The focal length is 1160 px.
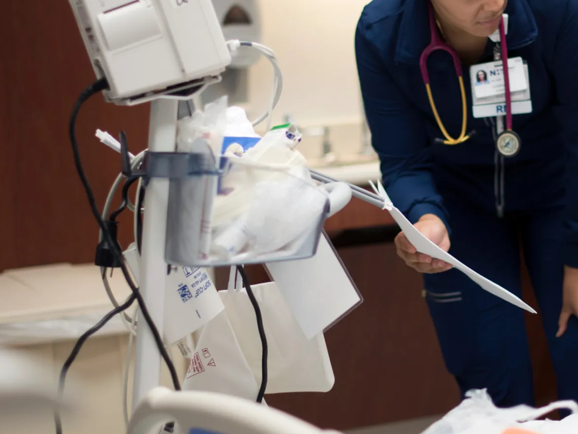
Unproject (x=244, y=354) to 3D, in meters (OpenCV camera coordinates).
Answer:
(-0.06, 0.20, 1.71)

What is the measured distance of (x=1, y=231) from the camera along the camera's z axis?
3113 millimetres

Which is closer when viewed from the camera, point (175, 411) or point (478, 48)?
point (175, 411)

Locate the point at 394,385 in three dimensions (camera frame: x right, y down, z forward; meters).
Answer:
(0.31, 0.48, 3.35)

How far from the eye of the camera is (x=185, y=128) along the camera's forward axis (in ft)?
4.92

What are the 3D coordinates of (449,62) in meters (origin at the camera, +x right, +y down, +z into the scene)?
(0.29, -0.28, 2.08)

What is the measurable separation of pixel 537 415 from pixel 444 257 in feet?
0.77

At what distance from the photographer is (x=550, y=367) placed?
9.64ft

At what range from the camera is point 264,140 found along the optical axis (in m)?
1.49

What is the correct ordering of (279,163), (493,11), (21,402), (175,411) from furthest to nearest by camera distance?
1. (493,11)
2. (279,163)
3. (175,411)
4. (21,402)

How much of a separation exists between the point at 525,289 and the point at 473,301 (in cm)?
65

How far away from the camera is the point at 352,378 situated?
3302mm

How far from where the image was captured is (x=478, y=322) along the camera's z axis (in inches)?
84.4

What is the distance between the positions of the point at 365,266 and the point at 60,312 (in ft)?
3.16

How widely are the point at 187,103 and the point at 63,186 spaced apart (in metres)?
1.70

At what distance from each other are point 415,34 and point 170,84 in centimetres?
77

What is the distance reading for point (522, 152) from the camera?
7.06 feet

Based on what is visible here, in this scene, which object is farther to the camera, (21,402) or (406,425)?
(406,425)

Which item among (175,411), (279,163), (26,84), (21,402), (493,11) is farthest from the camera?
(26,84)

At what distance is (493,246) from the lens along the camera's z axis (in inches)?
86.5

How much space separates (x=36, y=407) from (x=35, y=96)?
264cm

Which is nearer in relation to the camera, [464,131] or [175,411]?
[175,411]

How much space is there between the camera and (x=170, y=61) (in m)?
1.42
